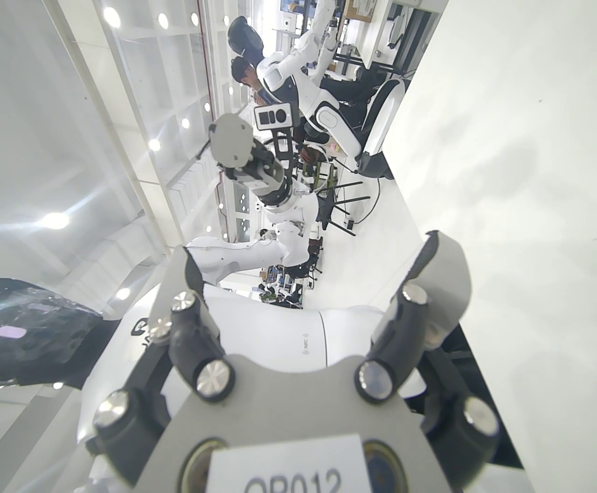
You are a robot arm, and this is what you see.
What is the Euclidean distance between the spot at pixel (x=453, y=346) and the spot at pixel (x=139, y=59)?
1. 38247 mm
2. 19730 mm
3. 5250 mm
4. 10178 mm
3.

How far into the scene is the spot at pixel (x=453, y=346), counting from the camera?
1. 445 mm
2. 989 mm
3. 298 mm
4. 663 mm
4.

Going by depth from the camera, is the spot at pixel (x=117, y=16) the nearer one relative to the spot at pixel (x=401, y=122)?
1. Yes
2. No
2.

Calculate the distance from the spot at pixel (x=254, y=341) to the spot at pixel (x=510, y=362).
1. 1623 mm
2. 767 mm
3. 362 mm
3.

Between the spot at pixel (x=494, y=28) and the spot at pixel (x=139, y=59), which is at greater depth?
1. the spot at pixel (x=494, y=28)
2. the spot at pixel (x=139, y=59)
2.

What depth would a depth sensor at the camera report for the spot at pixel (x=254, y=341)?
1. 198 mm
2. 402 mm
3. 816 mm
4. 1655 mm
2.

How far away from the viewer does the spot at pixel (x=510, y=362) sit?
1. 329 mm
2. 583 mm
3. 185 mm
3.

